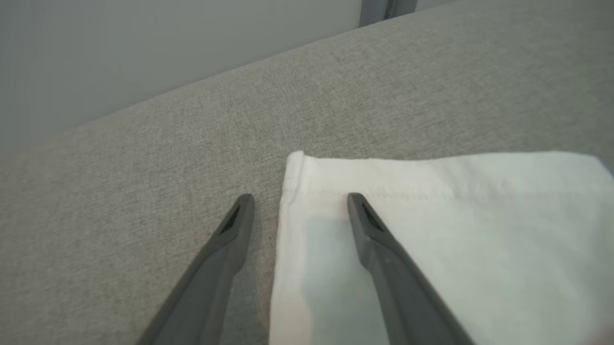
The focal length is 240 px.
Q1. Depth of point [536, 247] from the viewer, in cm?
A1. 9.1

Q2. Point [169, 121] is how far from the camera, in cm?
A2. 15.1

Q3. Distance of point [531, 103] from the lens, in cm?
A3. 12.5

Q4. Point [501, 97] vs point [192, 318], which is nearer the lens?
A4. point [192, 318]

Q5. the depth at point [264, 150], in cm?
A5. 13.0

Q6. What is the distance between the camera and point [86, 245], in cm?
A6. 11.7

Q7. Not the pixel distance, the real one: how far is point [86, 245] from point [536, 247], in cm?
A7. 20.7

